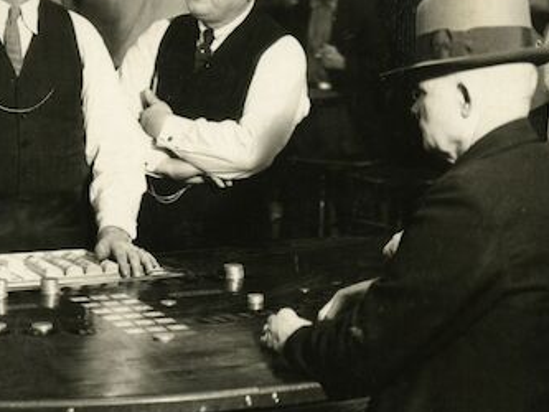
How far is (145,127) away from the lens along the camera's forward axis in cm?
467

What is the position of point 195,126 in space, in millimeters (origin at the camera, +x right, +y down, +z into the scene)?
(-249, -251, 4570)

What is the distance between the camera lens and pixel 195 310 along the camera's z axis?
11.0ft

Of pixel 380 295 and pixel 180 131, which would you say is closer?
pixel 380 295

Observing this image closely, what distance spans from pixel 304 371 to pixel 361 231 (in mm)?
4596

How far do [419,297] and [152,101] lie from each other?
222 cm

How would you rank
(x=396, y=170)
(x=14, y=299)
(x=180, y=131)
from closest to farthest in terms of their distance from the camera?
(x=14, y=299) < (x=180, y=131) < (x=396, y=170)

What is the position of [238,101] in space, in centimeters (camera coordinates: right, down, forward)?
(-12, -33, 465)

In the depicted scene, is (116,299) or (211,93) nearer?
(116,299)

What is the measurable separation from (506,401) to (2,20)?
6.86 ft

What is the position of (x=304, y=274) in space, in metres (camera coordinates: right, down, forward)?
(0.08, 0.18, 3.77)

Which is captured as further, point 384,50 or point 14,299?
point 384,50

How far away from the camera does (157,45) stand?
4792 millimetres

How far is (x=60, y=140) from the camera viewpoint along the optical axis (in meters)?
4.21

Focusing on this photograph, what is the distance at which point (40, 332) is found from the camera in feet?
10.2

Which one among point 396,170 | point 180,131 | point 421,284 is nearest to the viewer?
point 421,284

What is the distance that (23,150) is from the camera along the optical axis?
4.15 m

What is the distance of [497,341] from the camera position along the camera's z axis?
2.69 meters

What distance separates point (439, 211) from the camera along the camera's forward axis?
105 inches

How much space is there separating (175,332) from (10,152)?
1.19 m

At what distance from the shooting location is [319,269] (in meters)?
3.83

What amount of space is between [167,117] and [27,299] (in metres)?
1.29

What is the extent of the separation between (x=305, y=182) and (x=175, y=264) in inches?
151
